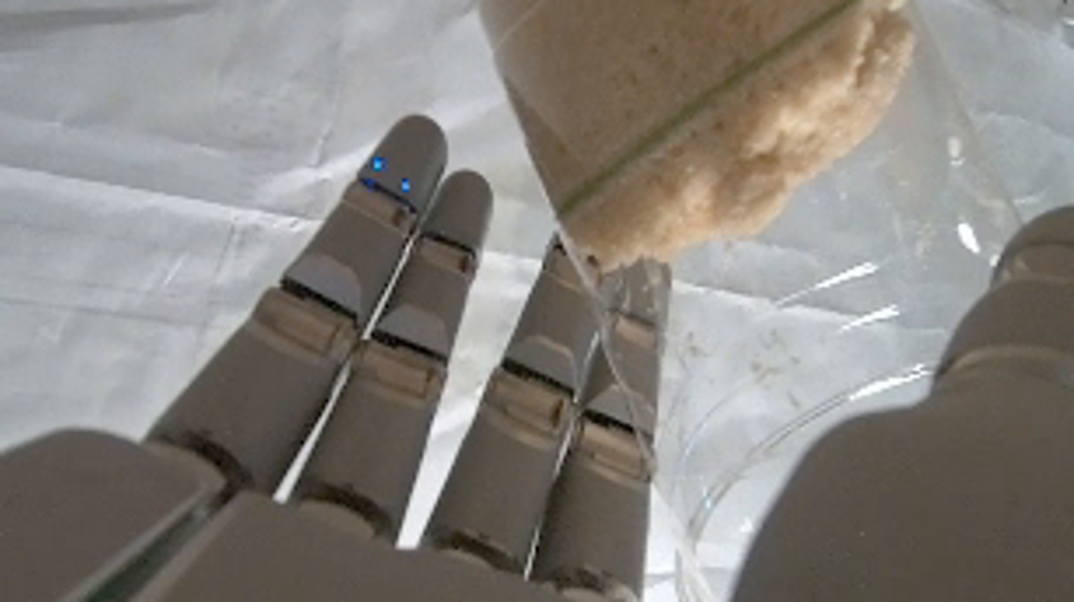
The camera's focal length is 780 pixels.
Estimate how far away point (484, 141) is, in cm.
50.5
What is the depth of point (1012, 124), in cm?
69.1
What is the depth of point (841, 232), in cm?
10.7
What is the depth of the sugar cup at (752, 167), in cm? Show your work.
Real size ≈ 5.8 cm
Opposite edges: (562, 225), (960, 104)
Size in pixels = √((960 - 562)² + (225 - 104)²) = 416 px
Depth = focal length · real size / size in pixels = 780 · 5.8 / 416 = 10.9 cm
